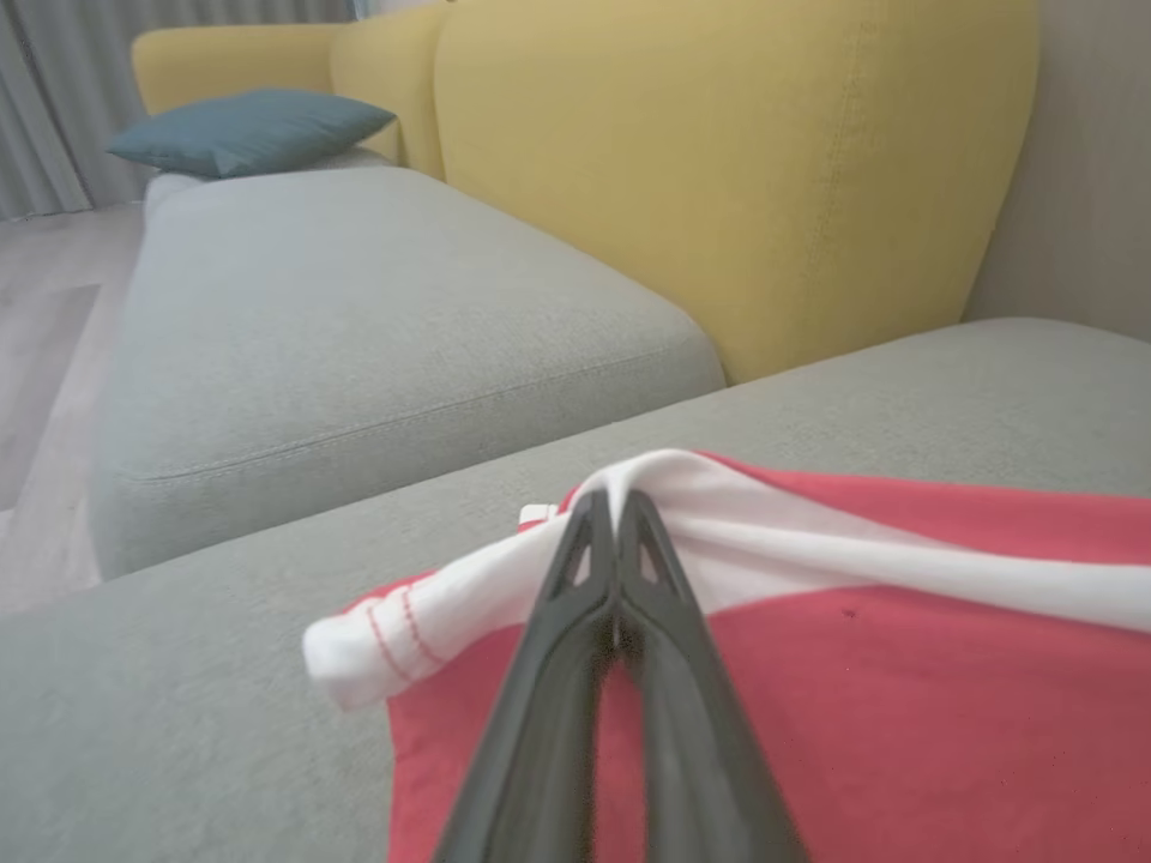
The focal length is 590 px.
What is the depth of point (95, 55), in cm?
239.8
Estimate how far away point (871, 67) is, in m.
0.472
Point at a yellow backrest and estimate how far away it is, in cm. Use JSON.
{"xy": [763, 145], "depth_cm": 54.1}
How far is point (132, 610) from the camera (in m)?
0.249
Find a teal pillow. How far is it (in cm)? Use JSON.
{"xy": [252, 133], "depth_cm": 122.9}
